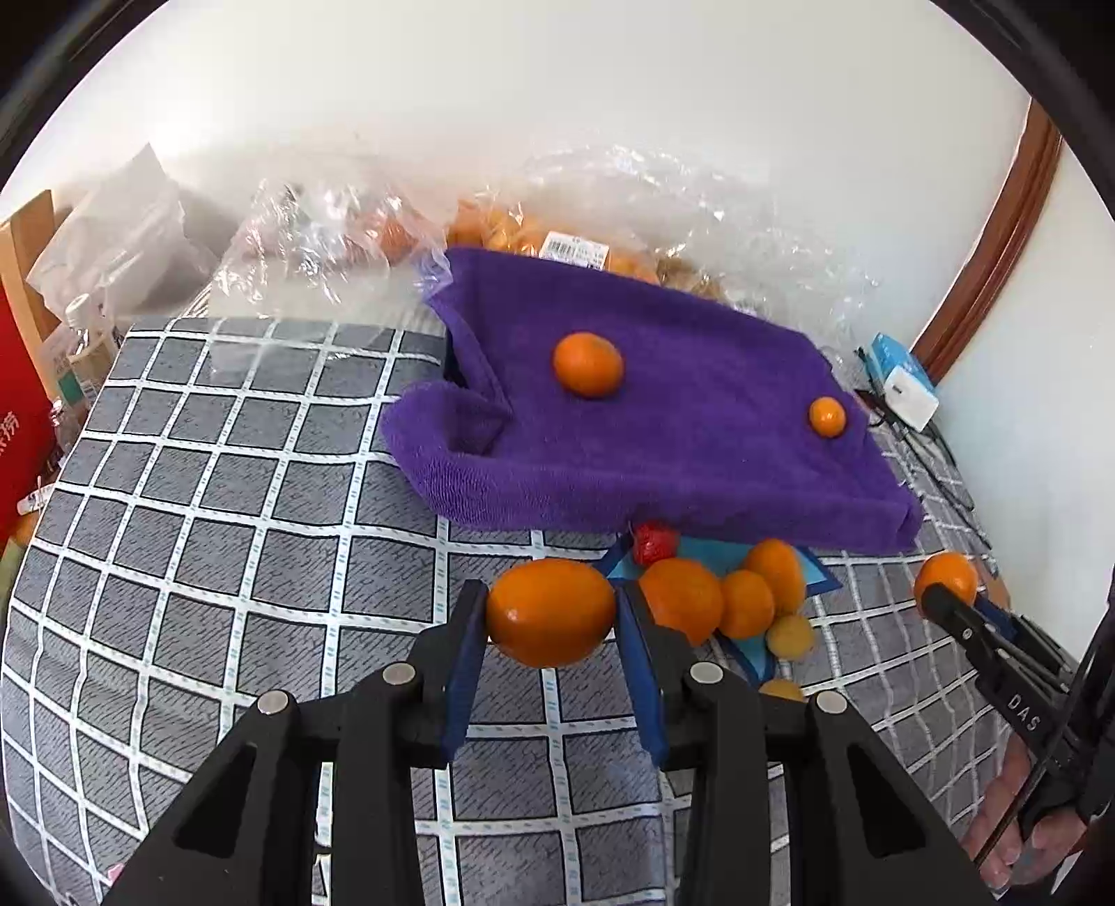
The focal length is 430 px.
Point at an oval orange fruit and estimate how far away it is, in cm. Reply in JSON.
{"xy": [551, 611], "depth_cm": 10.3}
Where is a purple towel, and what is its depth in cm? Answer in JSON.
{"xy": [706, 444], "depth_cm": 25.5}
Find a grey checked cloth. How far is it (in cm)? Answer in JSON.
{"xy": [234, 539], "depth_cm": 15.0}
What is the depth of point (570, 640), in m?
0.104
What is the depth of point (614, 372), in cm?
23.9
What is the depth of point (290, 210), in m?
0.224
